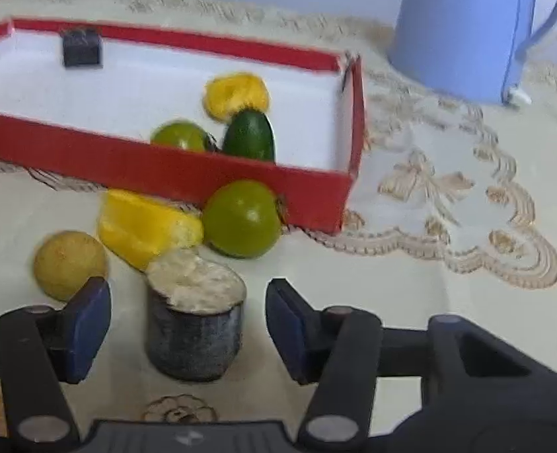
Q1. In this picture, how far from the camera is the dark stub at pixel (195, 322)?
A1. 15.2 cm

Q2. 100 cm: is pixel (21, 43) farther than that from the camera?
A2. no

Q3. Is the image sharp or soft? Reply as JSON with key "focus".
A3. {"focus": "soft"}

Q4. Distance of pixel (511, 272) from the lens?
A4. 25.0 cm

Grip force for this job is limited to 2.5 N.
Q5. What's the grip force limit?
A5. The grip force limit is 2.5 N.

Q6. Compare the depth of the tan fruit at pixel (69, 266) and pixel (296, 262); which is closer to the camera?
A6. the tan fruit at pixel (69, 266)

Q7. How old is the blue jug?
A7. Can't tell from the photo.

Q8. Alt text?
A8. A black gripper reaches around a dark cylindrical piece with a pale top on a patterned tablecloth, near a red-rimmed tray.

